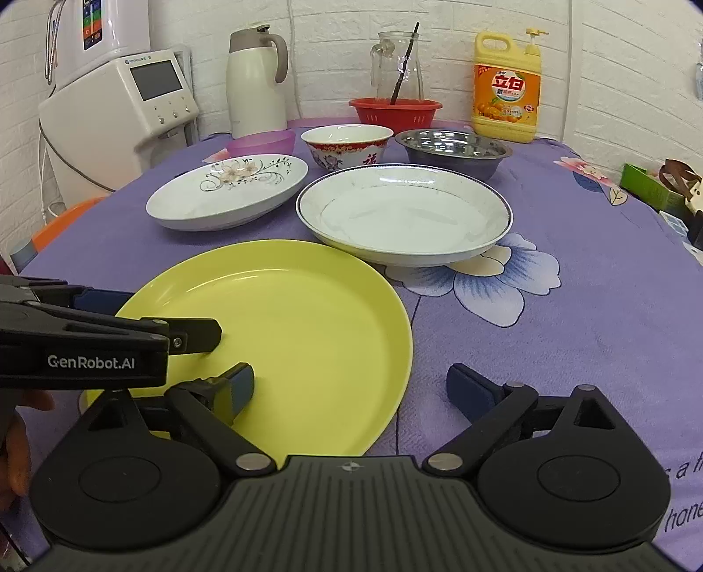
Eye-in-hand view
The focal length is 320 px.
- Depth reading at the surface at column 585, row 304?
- Around 7.4 inches.
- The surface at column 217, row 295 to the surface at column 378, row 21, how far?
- Around 27.5 inches.
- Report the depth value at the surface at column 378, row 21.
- Around 21.7 inches.
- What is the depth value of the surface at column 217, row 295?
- Around 8.2 inches.
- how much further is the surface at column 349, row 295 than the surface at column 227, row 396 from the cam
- Around 3.6 inches.
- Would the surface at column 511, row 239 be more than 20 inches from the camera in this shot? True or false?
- False.
